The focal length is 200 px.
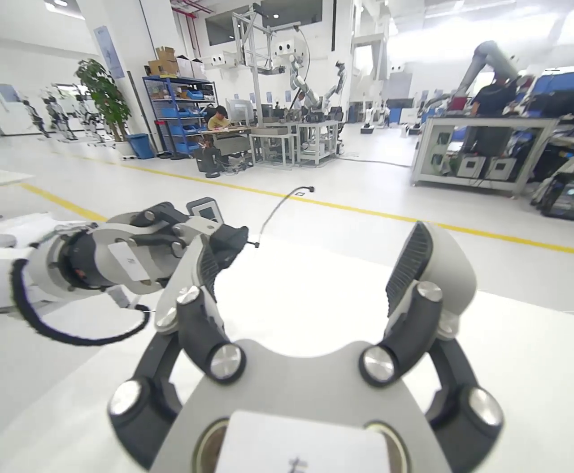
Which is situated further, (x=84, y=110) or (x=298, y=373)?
(x=84, y=110)

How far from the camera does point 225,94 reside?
549.0 centimetres

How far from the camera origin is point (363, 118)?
6616 millimetres

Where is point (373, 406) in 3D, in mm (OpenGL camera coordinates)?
(17, -46, -49)

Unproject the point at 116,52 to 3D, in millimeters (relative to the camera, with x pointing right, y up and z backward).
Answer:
(-3577, 3218, -3806)

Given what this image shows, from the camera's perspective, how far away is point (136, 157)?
15.442ft

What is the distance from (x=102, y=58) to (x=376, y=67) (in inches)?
256.94

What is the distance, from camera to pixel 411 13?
16.804ft

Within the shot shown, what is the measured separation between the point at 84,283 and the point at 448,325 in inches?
10.89

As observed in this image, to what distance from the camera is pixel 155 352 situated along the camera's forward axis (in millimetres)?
68

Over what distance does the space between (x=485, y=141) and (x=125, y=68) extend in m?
6.332

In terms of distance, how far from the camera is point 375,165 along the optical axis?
13.693 ft

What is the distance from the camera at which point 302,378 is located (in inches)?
2.17

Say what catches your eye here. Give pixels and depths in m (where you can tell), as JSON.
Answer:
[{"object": "zip tie", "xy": [277, 210]}, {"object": "worktop", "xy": [313, 303], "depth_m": 0.463}]

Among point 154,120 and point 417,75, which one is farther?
point 417,75

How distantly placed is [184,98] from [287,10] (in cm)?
393.8

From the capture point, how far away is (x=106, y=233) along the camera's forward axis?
6.23 inches

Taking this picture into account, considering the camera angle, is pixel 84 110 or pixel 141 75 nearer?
pixel 141 75
